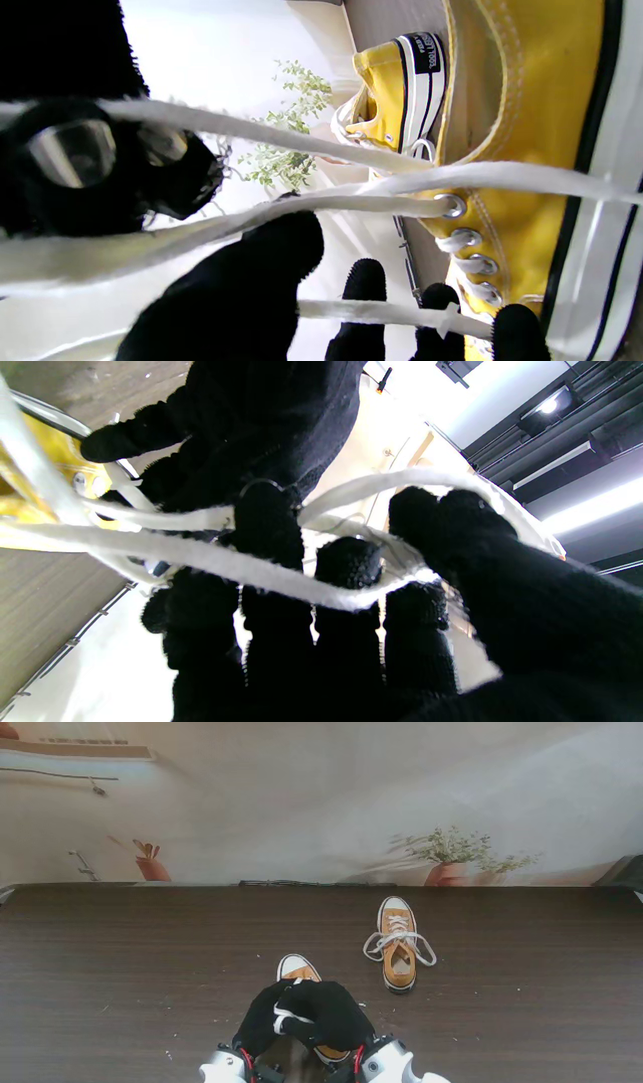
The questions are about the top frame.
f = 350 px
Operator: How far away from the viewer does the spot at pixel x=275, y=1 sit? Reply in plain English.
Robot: Relative to the camera, the spot at pixel x=275, y=1 sits at a depth of 66.9cm.
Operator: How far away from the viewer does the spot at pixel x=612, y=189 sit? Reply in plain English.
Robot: Relative to the camera, the spot at pixel x=612, y=189 sits at a depth of 9.4cm.
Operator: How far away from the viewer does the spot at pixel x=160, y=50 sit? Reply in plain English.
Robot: Relative to the camera, the spot at pixel x=160, y=50 sits at a depth of 58.2cm.
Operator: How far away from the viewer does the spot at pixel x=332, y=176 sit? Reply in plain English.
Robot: Relative to the camera, the spot at pixel x=332, y=176 sits at a depth of 51.1cm.
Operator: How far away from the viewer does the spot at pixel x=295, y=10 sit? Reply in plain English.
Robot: Relative to the camera, the spot at pixel x=295, y=10 sits at a depth of 66.9cm.
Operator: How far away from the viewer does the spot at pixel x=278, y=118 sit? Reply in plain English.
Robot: Relative to the camera, the spot at pixel x=278, y=118 sits at a depth of 56.3cm.
